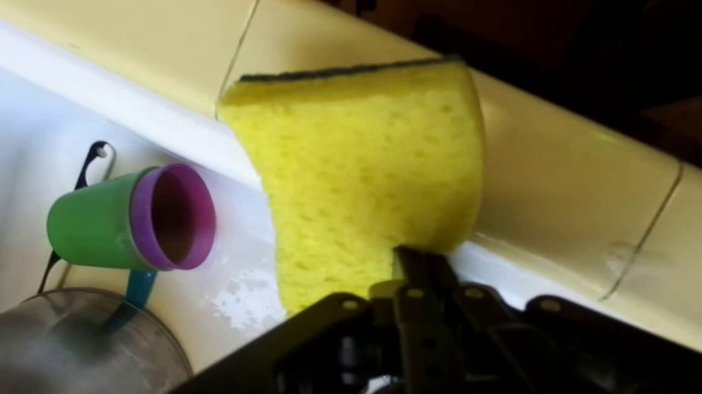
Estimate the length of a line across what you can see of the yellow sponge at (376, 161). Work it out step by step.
Actual size ≈ 7.0 cm
Edges: (268, 197), (483, 126)
Apparent size = √((483 - 268)² + (197 - 126)²) = 226 px
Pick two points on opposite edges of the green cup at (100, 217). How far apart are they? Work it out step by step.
Actual size ≈ 5.9 cm
Edges: (100, 182), (102, 266)
Apparent size = √((102 - 100)² + (266 - 182)²) = 84 px
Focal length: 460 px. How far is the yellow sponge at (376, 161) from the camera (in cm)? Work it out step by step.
Distance = focal length × actual size / apparent size = 460 × 7.0 / 226 = 14.2 cm
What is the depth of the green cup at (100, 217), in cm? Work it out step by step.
Distance = focal length × actual size / apparent size = 460 × 5.9 / 84 = 32.3 cm
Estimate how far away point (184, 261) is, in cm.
33.9
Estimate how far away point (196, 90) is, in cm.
17.1
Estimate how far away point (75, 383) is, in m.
0.31
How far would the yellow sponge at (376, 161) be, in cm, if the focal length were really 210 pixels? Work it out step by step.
Distance = focal length × actual size / apparent size = 210 × 7.0 / 226 = 6.5 cm
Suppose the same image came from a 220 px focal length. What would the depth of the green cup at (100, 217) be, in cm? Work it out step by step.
Distance = focal length × actual size / apparent size = 220 × 5.9 / 84 = 15.5 cm
